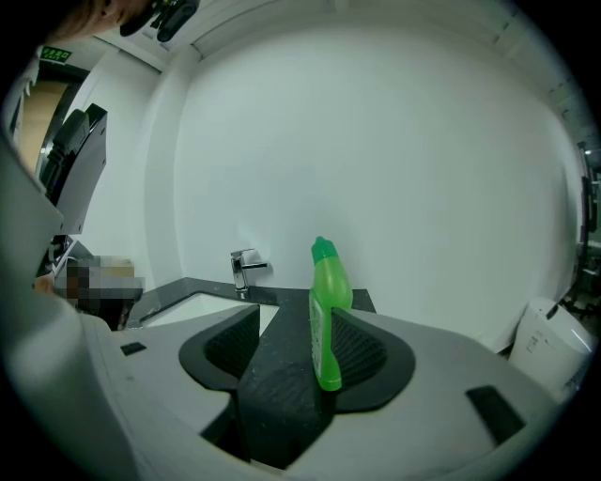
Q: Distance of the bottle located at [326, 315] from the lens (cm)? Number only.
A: 14.4
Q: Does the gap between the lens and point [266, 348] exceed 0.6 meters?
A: No
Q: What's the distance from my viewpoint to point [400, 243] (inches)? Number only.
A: 17.2
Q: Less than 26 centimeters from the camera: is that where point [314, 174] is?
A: No
